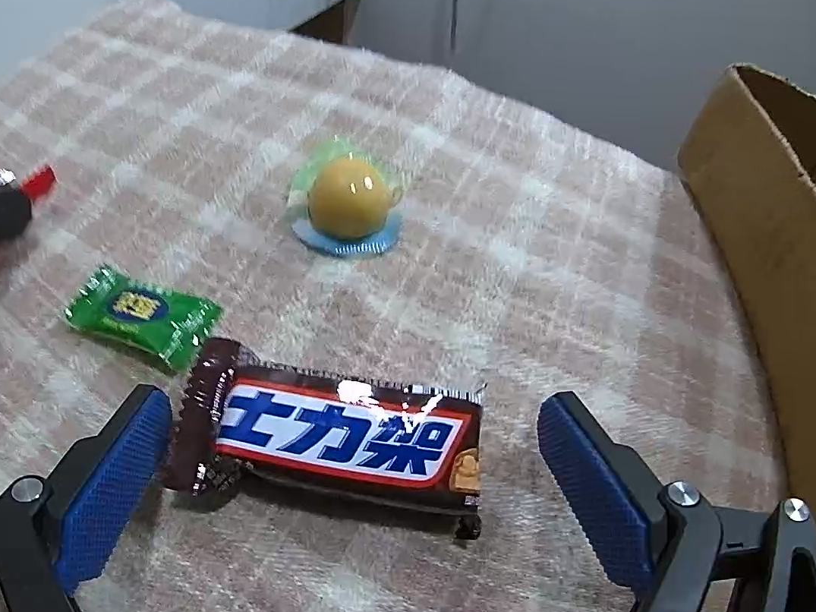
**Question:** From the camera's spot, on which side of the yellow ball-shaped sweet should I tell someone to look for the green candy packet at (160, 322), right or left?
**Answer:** left

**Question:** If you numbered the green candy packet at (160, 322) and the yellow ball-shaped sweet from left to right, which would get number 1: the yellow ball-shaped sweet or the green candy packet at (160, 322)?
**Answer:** the green candy packet

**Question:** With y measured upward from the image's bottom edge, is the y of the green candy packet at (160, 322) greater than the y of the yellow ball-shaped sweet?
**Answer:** no

